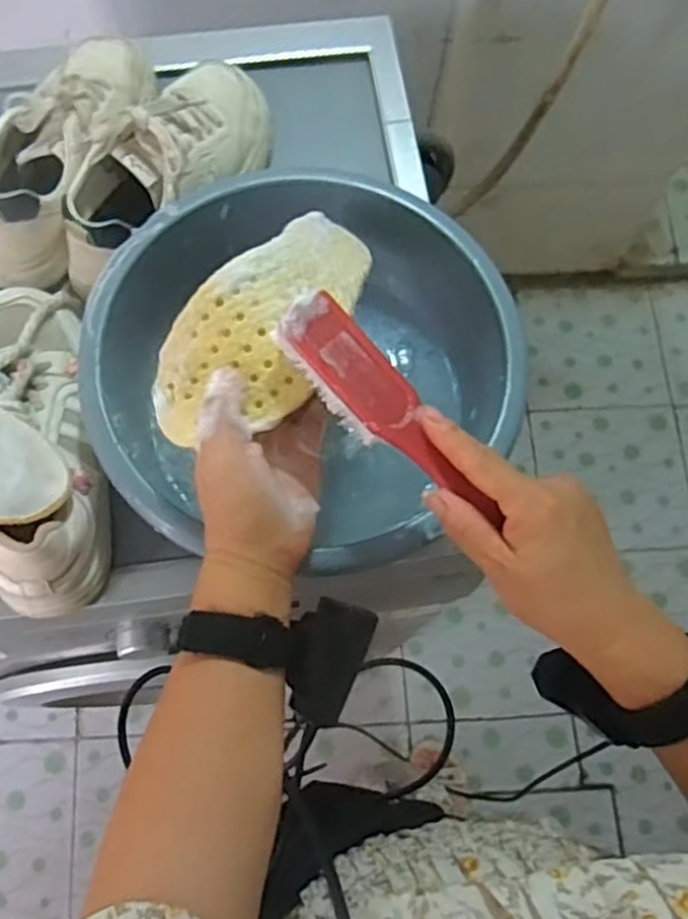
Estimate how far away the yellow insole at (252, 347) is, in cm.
44.6
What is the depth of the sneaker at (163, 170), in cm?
60.5
